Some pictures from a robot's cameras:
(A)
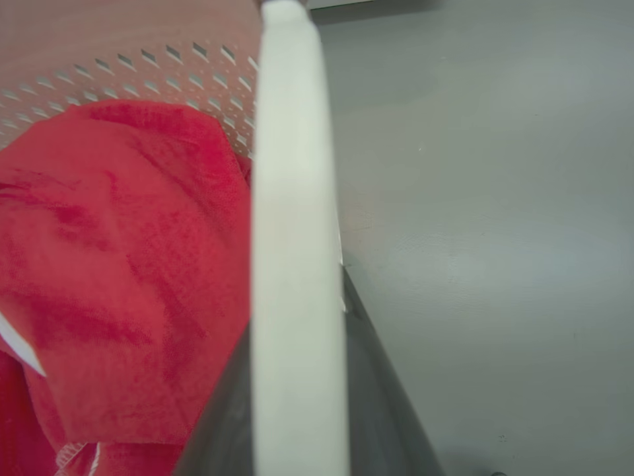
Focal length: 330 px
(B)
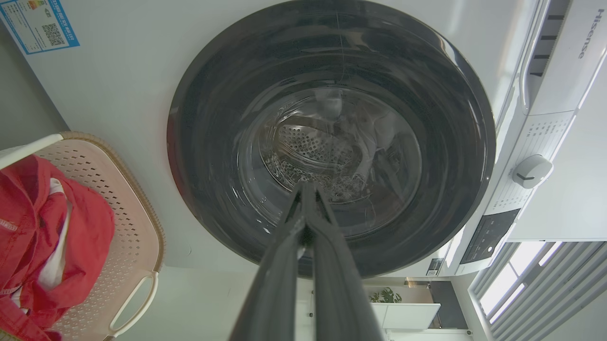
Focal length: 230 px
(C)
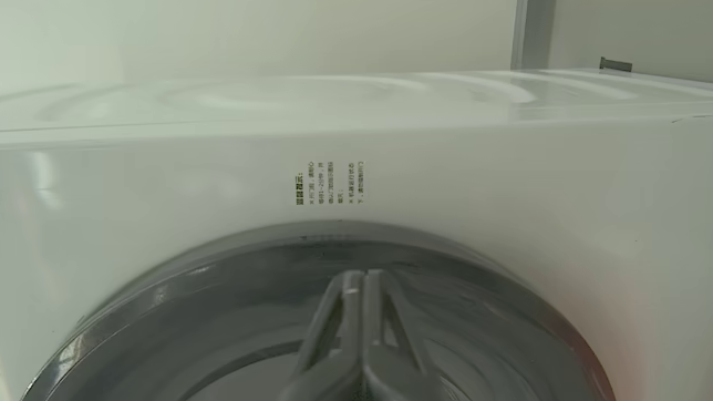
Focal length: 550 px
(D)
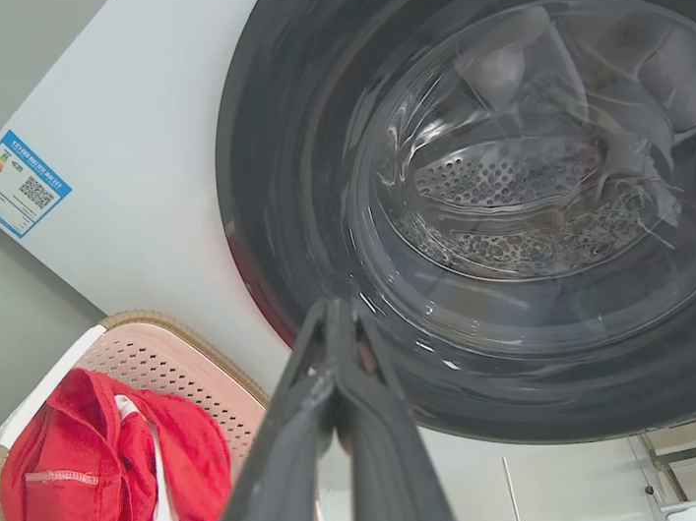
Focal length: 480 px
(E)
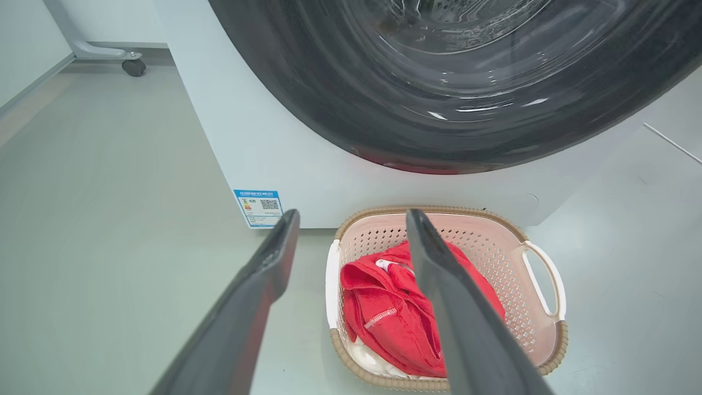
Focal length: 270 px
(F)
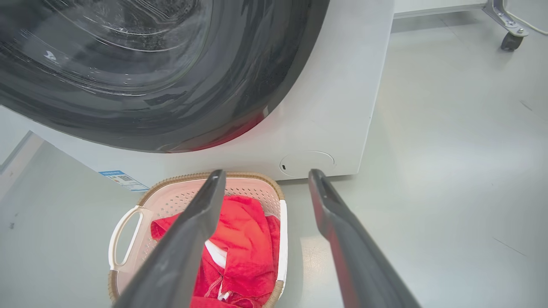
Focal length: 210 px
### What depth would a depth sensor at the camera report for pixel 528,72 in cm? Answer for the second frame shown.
Pixel 528,72 sits about 26cm away.

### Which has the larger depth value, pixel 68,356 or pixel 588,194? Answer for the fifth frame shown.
Pixel 588,194 is the farther one.

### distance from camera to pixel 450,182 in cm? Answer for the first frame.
Estimated at 37cm.

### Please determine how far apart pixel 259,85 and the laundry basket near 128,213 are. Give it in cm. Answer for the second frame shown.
roughly 34cm

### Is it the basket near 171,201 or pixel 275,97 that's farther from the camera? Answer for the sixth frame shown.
The basket near 171,201, by depth.

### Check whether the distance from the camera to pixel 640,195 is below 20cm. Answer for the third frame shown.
No.

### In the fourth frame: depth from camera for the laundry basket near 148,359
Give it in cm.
Roughly 45cm from the viewpoint.

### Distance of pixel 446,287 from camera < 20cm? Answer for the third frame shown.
No.

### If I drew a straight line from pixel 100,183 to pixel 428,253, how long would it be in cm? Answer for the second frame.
My estimate is 57cm.

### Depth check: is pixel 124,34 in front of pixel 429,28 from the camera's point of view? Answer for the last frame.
Yes.

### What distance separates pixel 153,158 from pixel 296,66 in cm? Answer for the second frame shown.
I get 30cm.

